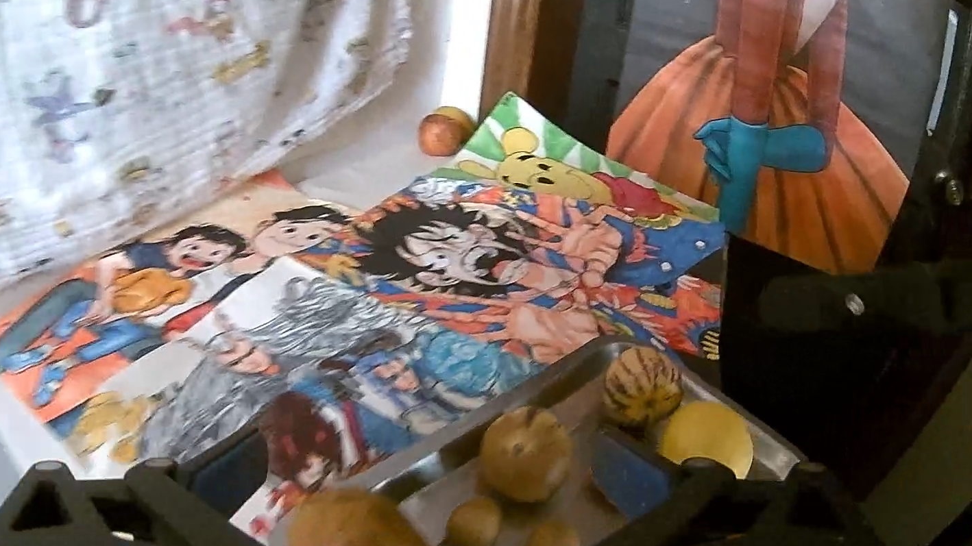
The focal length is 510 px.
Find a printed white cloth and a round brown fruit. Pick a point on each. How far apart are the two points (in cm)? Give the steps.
Printed white cloth: pixel (117, 40), depth ≈ 29.5 cm
Round brown fruit: pixel (525, 454), depth ≈ 24.6 cm
Gap across the image ≈ 40.1 cm
Depth gap = 29.5 - 24.6 = 4.9 cm
Straight-line distance = √(gap across the image² + depth gap²) = √(40.1² + 4.9²) = 40.4 cm
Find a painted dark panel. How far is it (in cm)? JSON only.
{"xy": [768, 40], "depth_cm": 62.9}
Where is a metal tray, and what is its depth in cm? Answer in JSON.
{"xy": [549, 375], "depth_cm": 32.3}
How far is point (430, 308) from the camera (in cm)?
40.2
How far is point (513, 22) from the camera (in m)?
0.66
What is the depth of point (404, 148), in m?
0.71
